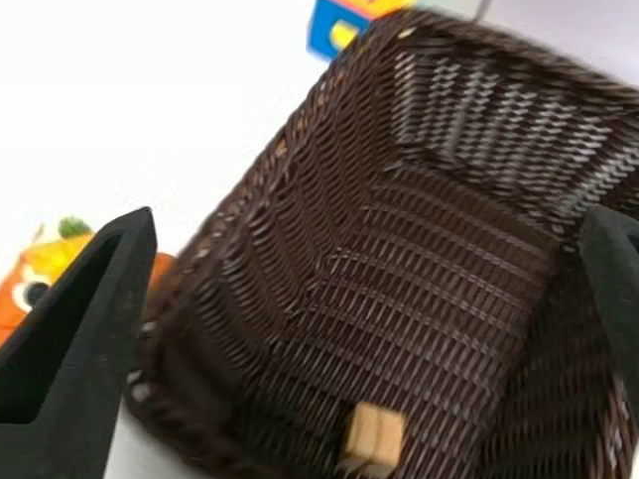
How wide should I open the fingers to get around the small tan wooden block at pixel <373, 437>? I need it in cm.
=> about 2.9 centimetres
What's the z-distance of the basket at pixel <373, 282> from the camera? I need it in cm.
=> about 40.8 centimetres
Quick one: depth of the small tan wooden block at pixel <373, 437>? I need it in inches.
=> about 13.2 inches
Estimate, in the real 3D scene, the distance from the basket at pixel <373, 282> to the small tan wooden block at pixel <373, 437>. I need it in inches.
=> about 4.2 inches
